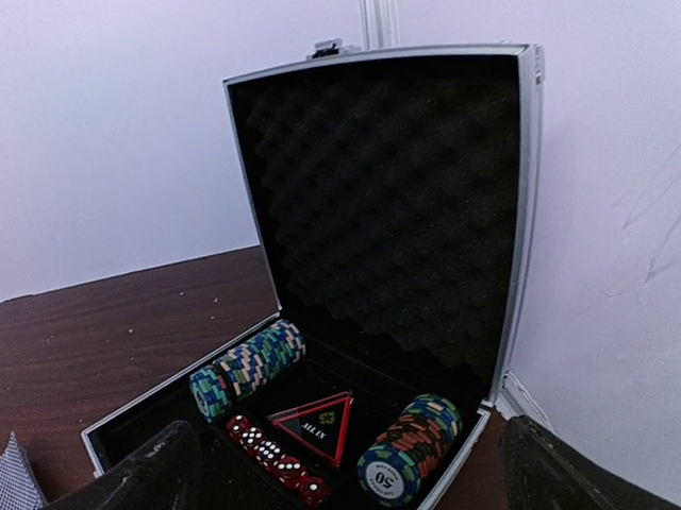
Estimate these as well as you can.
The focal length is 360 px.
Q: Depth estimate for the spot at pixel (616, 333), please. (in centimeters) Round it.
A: 17
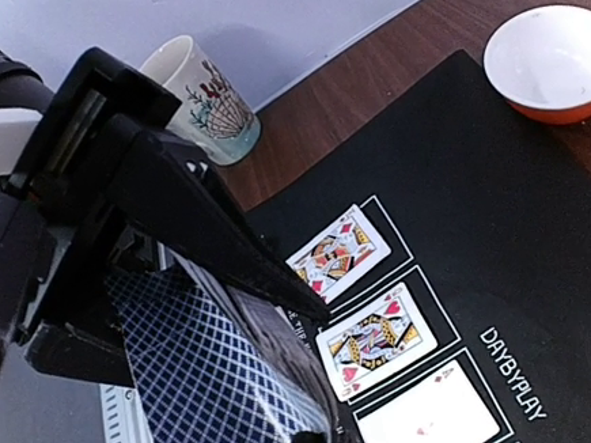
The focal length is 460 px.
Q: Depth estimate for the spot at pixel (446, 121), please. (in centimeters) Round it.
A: 39
